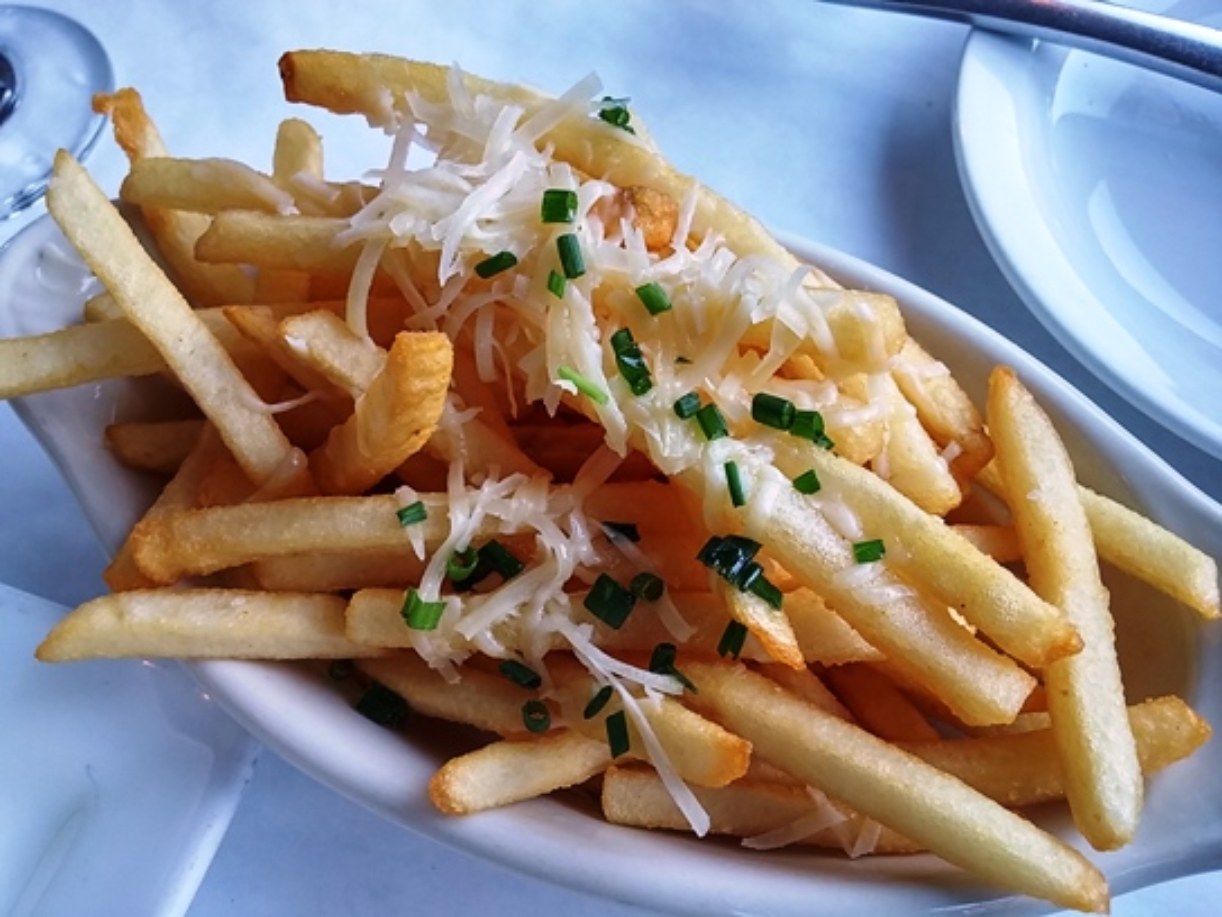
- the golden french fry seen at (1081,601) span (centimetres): 7.5
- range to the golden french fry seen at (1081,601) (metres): 0.311
